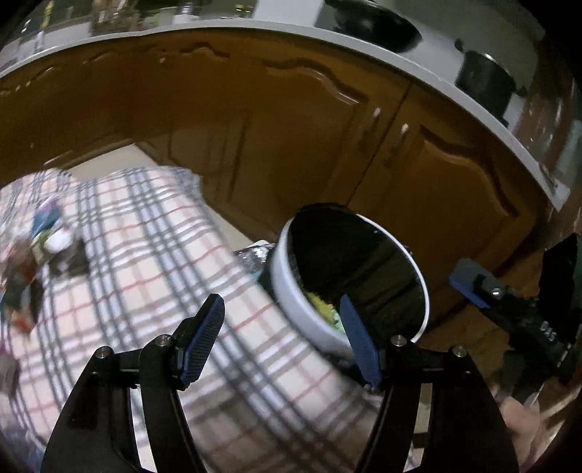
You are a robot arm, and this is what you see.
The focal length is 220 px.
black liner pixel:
(351, 276)
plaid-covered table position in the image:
(152, 255)
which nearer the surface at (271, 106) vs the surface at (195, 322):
surface at (195, 322)
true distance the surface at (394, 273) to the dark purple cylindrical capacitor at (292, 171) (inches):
Not found
